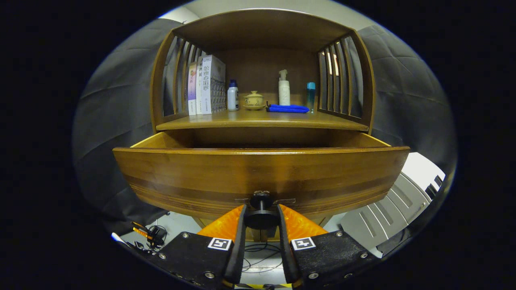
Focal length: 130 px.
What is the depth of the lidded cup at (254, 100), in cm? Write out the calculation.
True span: about 7.1 cm
Endpoints: (244, 100), (264, 100)
Apparent span = 264 - 244 = 20 px
Depth = focal length * true span / apparent span = 130 * 7.1 / 20 = 46.1 cm
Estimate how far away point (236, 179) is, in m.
0.14
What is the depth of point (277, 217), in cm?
10.9
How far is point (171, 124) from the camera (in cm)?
25.7
